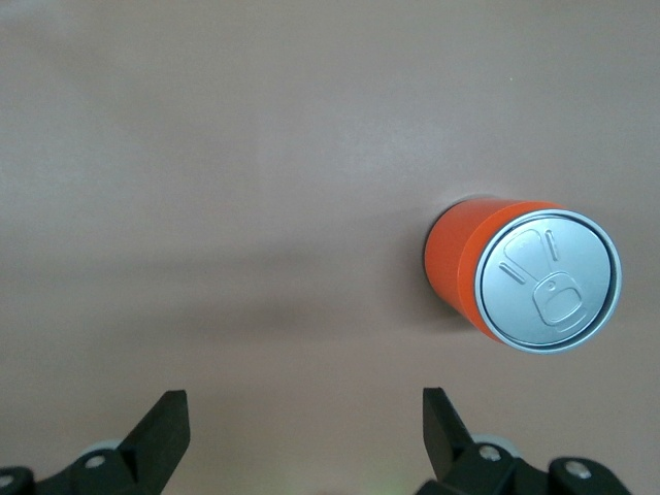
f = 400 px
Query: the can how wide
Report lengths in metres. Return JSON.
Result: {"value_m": 0.166}
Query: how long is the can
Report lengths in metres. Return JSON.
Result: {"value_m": 0.253}
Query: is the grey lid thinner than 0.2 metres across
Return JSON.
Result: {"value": true}
